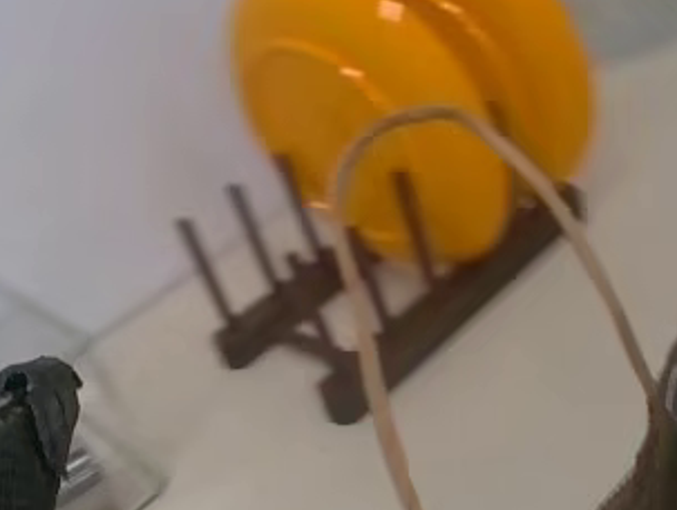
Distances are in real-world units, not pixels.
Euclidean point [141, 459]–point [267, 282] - 147 mm.
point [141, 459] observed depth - 439 mm.
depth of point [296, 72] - 459 mm.
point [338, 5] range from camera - 411 mm.
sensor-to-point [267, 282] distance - 544 mm.
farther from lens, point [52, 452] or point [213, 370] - Point [213, 370].
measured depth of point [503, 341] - 460 mm.
